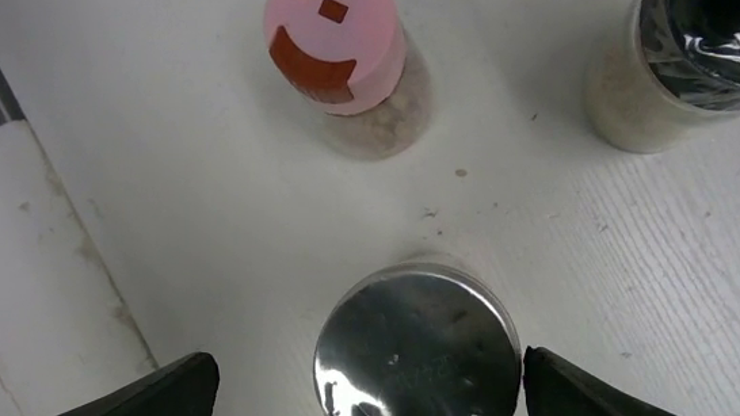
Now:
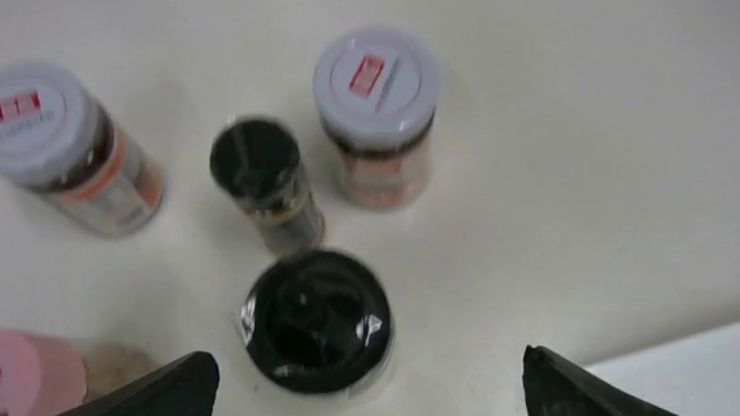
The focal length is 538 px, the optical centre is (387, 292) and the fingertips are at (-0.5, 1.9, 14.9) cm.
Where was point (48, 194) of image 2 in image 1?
out of view
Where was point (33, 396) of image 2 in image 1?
[383, 49]
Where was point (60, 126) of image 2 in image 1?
out of view
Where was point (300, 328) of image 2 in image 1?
out of view
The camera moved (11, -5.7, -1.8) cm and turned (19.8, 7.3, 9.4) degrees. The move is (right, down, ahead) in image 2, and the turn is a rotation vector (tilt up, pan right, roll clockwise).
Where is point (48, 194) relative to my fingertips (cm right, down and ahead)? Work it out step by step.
Match in image 1: out of view, so can't triangulate
Estimated depth ≈ 27.6 cm
Right of the camera ≈ -17.7 cm
Down from the camera ≈ -5.1 cm
Offset = (right, down, depth) - fingertips = (-17.7, -5.1, 27.6) - (-0.5, 1.9, 14.9) = (-17.2, -7.0, 12.7) cm
Between the fingers? no
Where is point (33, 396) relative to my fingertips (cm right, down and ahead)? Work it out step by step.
Match in image 1: (383, 49)
Lens distortion: small
With the camera's turn undone = (383, 49) rotated by (-19.8, -7.3, -9.4) degrees = (295, 256)
Parallax in x = 295 - 33 = 262 px
Pixels from centre = 295 - 387 = -92 px
Depth = (focal length * move right - pixels from centre * move ahead) / parallax = (538 * 11 - (-92) * (-1.8)) / 262 = (5918 - 165.6) / 262 = 5752.4 / 262 = 22.0 cm
Right of the camera ≈ -14.7 cm
Down from the camera ≈ 4.3 cm
Offset = (right, down, depth) - fingertips = (-14.7, 4.3, 22.0) - (-0.5, 1.9, 14.9) = (-14.2, 2.4, 7.1) cm
Between the fingers? no
